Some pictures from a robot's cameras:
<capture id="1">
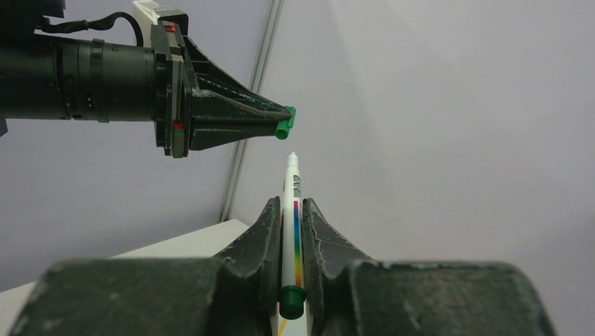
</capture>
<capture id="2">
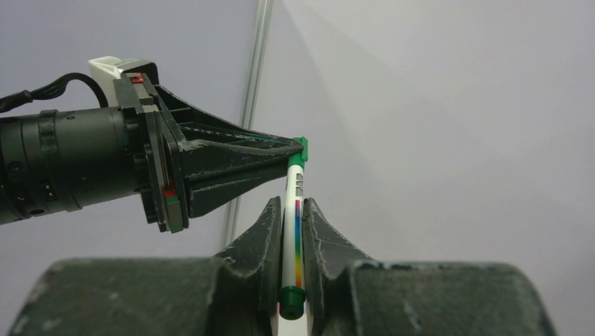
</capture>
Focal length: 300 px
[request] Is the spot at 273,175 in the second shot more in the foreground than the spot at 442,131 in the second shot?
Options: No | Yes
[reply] Yes
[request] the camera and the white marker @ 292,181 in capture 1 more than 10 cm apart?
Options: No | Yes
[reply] Yes
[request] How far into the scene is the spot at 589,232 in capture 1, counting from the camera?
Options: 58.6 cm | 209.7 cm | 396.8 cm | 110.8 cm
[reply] 58.6 cm
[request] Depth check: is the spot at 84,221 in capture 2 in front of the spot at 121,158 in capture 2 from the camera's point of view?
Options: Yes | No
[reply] No
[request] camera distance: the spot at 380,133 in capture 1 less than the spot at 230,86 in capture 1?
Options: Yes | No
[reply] No
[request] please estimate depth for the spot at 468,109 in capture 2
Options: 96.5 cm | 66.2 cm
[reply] 66.2 cm
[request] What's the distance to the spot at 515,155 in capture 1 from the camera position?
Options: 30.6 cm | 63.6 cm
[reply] 63.6 cm
